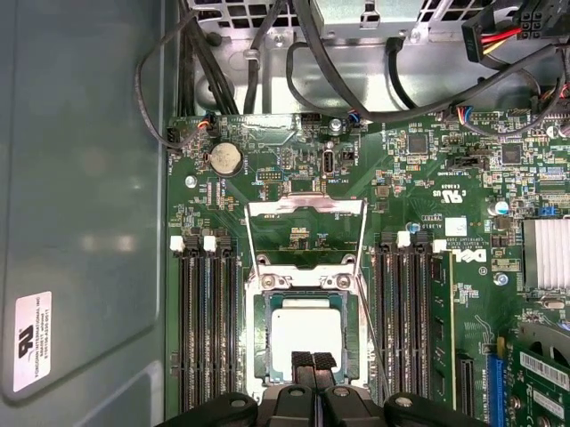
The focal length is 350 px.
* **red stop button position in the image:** Not in this picture
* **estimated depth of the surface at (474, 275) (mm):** 218
